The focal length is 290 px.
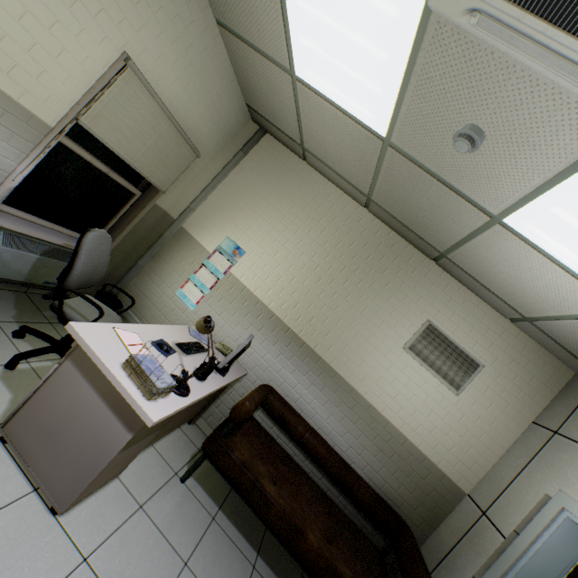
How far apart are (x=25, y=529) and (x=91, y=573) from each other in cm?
43

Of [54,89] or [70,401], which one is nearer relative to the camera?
[70,401]

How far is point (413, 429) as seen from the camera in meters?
3.14

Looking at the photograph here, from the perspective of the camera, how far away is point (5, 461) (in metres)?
1.74

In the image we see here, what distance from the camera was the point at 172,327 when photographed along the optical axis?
112 inches

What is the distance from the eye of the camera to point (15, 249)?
261 centimetres

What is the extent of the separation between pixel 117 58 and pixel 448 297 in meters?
3.84

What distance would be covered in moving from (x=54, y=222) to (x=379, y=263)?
3.54m

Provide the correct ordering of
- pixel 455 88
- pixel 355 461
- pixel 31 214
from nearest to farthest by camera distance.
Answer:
1. pixel 455 88
2. pixel 31 214
3. pixel 355 461

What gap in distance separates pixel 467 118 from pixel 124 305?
3.97 m

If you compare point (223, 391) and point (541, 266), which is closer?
point (541, 266)

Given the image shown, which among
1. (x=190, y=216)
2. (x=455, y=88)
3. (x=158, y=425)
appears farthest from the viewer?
(x=190, y=216)

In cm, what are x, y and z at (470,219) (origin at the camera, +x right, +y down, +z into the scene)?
(143, -55, 229)

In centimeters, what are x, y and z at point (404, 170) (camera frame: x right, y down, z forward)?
(95, -98, 239)

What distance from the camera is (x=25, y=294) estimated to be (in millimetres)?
3072

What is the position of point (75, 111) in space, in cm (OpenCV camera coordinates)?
(-171, -142, 231)

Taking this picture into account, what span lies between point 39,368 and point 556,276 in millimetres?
4146

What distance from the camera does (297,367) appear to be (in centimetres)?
339

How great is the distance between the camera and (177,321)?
3.67 m

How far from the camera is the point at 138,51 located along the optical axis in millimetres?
2381

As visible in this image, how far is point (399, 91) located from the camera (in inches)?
71.7

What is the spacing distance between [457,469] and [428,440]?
38cm

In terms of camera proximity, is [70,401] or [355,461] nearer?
[70,401]
